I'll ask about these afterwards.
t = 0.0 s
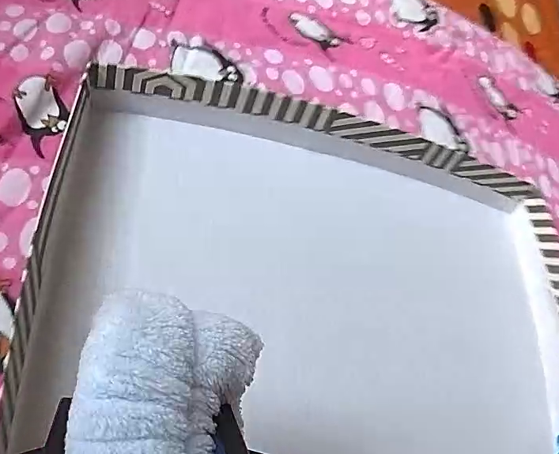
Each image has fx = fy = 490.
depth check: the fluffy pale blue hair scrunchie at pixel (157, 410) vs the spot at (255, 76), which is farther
The spot at (255, 76)

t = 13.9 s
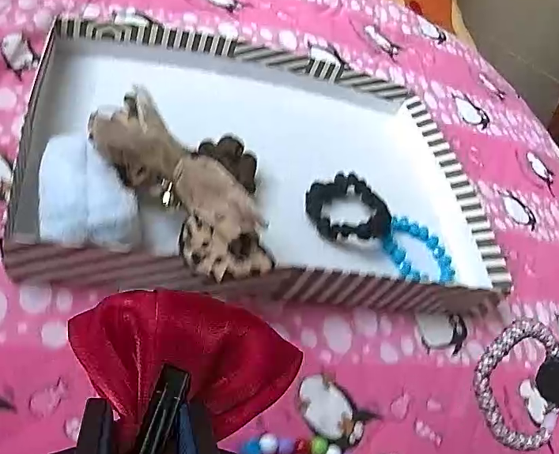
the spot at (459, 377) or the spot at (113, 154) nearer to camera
The spot at (113, 154)

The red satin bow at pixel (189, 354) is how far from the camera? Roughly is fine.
About 0.12 meters

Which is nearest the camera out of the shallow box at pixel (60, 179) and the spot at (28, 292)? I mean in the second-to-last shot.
The spot at (28, 292)

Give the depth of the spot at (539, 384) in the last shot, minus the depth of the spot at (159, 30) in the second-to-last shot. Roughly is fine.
-0.14 meters

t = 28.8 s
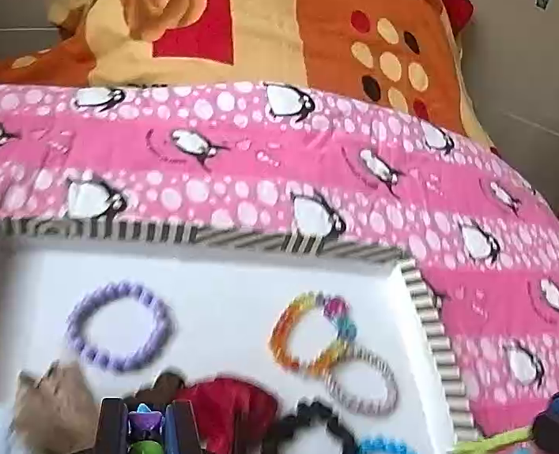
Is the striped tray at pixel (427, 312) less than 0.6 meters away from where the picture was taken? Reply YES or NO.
YES

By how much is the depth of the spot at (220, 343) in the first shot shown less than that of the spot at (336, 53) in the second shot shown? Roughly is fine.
0.38 meters

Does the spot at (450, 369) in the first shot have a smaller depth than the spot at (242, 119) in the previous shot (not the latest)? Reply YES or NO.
YES

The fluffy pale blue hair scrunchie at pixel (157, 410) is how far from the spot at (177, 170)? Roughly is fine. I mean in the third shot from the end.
About 0.19 meters

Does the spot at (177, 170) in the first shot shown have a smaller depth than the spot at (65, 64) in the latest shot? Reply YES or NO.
YES

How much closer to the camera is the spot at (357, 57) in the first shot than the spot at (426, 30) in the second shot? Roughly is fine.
0.22 meters

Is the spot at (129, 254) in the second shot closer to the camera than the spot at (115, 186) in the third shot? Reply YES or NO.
YES

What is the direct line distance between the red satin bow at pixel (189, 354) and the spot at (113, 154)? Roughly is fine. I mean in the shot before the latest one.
About 0.16 meters

